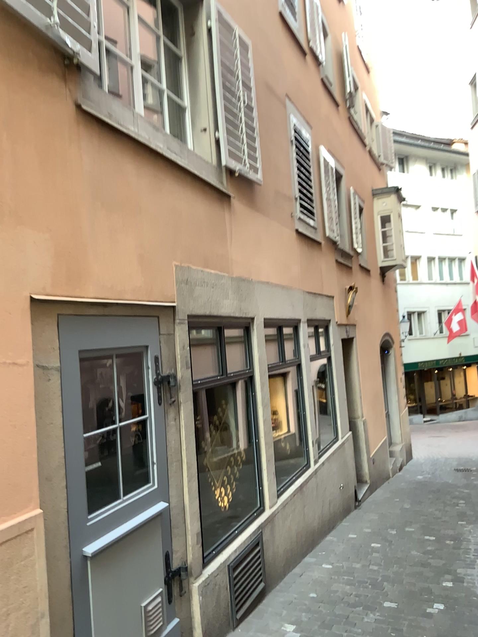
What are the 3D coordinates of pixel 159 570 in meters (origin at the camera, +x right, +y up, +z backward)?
(-0.46, -1.44, -3.02)

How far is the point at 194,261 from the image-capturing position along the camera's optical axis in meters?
3.70

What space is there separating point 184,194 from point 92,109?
40.1 inches

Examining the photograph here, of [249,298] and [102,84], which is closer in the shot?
[102,84]

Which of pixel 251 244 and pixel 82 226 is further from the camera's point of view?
pixel 251 244

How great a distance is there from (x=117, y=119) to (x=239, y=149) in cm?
185

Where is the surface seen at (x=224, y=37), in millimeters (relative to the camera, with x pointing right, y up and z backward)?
(-134, 2352, -4480)

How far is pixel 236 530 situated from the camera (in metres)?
4.06

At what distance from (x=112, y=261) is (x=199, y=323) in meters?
1.14

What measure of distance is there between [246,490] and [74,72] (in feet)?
10.9

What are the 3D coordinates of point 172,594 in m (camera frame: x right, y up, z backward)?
(-0.40, -1.64, -3.14)

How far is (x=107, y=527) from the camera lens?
262 centimetres

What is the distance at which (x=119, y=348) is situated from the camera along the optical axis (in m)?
2.89

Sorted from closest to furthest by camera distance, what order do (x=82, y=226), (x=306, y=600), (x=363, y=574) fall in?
(x=82, y=226)
(x=306, y=600)
(x=363, y=574)

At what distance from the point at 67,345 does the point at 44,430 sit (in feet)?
1.28

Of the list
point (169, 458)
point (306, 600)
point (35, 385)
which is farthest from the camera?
point (306, 600)

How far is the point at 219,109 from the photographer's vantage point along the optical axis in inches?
169

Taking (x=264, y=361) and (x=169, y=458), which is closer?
(x=169, y=458)

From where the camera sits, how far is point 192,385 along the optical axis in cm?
376

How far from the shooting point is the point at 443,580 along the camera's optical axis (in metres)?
4.47

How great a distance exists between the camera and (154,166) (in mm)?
3324

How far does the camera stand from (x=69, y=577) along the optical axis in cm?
234

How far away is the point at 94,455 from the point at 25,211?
1.24 meters
